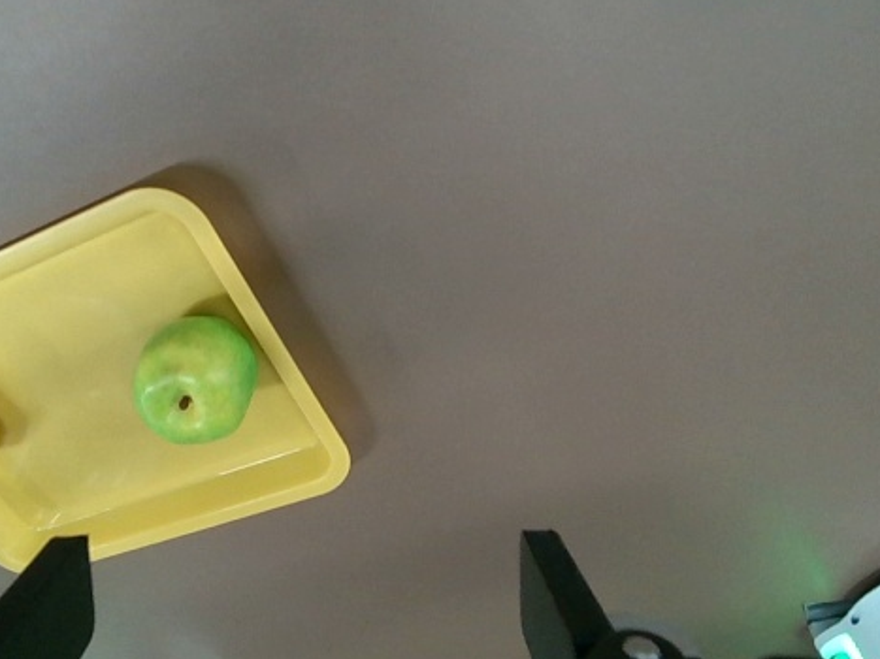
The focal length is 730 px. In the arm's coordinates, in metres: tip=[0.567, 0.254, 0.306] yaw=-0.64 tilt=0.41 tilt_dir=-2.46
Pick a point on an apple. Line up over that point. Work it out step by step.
Apple: at (196, 368)
Spot straight below the gripper: (383, 127)
Error right in the image: about -0.109 m
Error up in the image: about -0.133 m
Image right, in the arm's axes = (cos(yaw), sin(yaw)) = (cos(-0.64), sin(-0.64)) = (0.802, -0.597)
Image up, in the arm's axes = (-sin(yaw), cos(yaw)) = (0.597, 0.802)
Move = error right * image right + error up * image up = -0.109 * (0.802, -0.597) + (-0.133) * (0.597, 0.802) = (-0.167, -0.042) m
Target = tip + move = (0.567, 0.254) + (-0.167, -0.042) = (0.400, 0.212) m
Length of the move = sqrt((-0.167)^2 + (-0.042)^2) = 0.172 m
Lined up before the move (within 0.02 m)? 0.172 >= 0.02, so no
